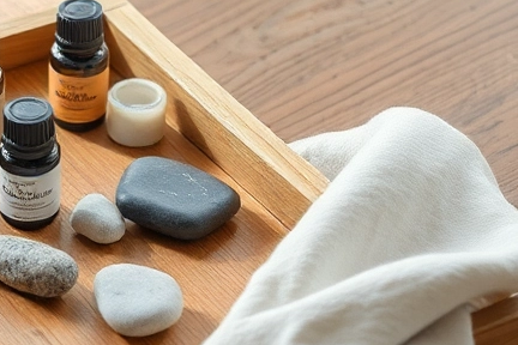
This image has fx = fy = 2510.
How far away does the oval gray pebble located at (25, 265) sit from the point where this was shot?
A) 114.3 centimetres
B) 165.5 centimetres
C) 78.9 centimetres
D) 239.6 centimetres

A

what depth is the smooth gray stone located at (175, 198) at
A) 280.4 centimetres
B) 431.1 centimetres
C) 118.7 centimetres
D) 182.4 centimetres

C

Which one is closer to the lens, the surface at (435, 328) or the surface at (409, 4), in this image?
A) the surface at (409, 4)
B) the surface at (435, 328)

B

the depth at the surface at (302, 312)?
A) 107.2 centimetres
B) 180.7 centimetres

A

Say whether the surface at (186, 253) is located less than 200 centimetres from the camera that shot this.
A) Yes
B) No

A

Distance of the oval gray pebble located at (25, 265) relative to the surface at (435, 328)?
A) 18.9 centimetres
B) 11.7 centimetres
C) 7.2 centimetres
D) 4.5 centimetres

A

